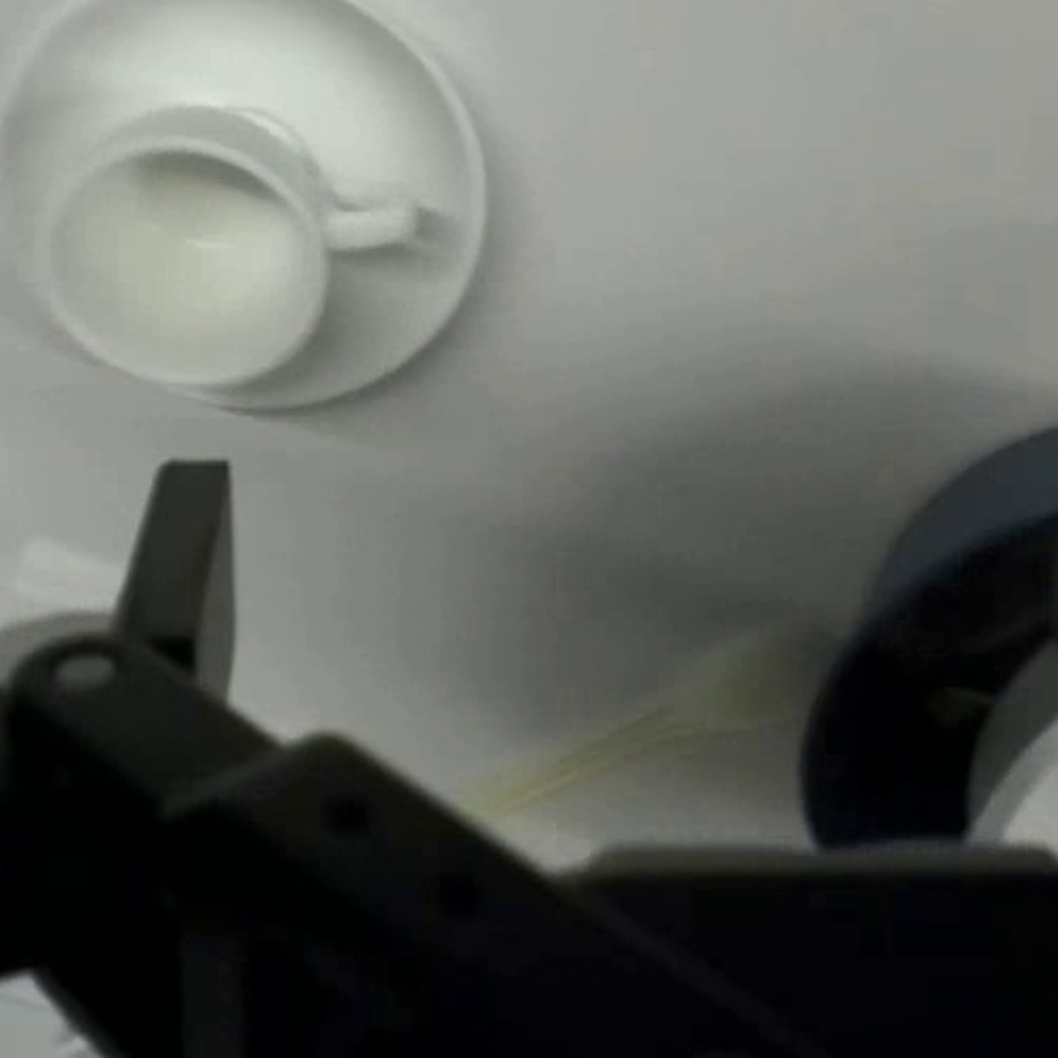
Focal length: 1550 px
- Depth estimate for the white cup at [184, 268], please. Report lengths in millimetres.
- 373 mm, roughly.
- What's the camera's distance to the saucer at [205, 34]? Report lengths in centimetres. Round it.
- I'd say 37 cm.
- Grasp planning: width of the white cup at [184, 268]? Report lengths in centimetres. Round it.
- roughly 7 cm
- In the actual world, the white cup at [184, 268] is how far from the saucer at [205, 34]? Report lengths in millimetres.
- About 57 mm apart.
